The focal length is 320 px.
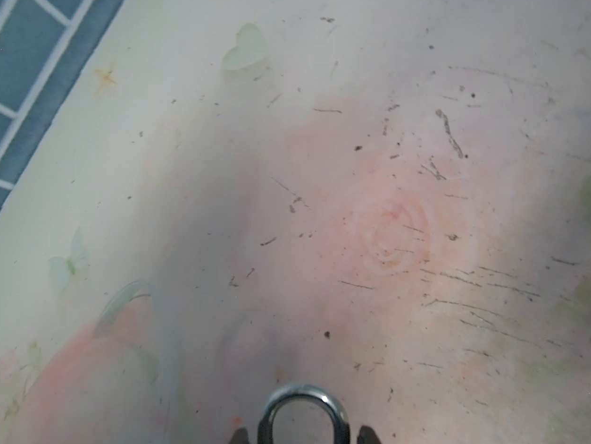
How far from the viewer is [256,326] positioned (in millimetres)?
173

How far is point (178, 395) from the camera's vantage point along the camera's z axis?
7.10 inches

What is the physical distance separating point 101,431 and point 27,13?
12.31 inches

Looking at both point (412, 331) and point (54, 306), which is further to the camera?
point (54, 306)

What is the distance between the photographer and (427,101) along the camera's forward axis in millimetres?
170

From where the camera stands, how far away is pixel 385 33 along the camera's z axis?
0.19m

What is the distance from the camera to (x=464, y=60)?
6.64 inches

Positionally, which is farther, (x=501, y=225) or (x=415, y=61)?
(x=415, y=61)

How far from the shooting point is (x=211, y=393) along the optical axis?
0.17m

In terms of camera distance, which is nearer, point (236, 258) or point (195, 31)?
point (236, 258)

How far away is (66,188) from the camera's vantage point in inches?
10.61

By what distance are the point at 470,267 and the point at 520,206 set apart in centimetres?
3.3

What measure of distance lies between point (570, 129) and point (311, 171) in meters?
0.12

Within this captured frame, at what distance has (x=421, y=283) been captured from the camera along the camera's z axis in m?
0.15

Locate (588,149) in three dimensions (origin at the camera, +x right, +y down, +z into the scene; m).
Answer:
(0.125, -0.028, 0.137)

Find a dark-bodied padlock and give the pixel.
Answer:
[305, 405]

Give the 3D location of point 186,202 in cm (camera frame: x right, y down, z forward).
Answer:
(-7.3, -1.1, 21.6)

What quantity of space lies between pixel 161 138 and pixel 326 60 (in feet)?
0.42
